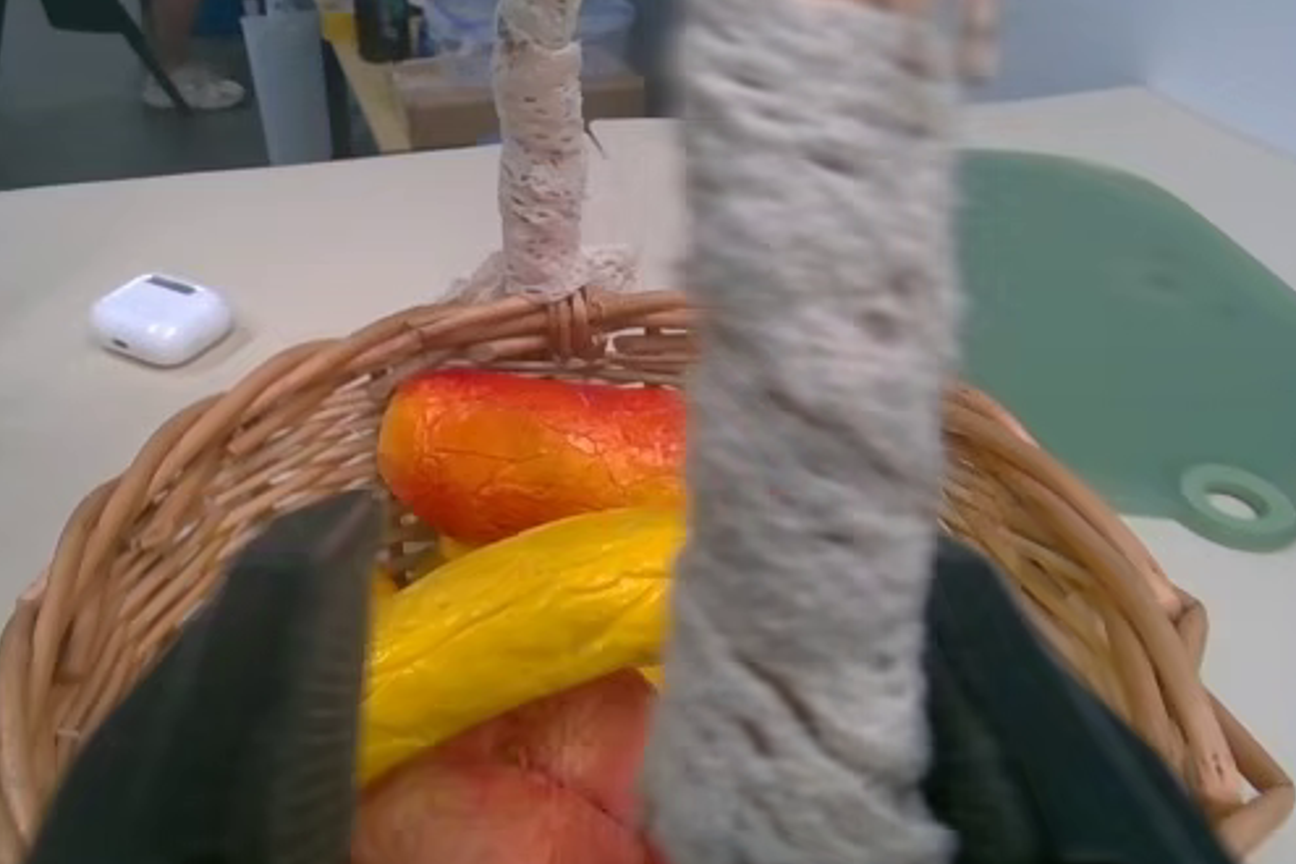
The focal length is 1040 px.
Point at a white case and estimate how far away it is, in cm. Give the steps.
Location: (163, 318)
Endpoints: (95, 301), (220, 339)
Size in the image = √((220 − 95)² + (339 − 301)²) = 131 px
True size ≈ 5.6 cm
Depth = focal length × true size / size in the image = 1040 × 5.6 / 131 = 44.5 cm
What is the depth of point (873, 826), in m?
0.062
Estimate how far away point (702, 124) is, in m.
0.062
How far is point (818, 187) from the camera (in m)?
0.061
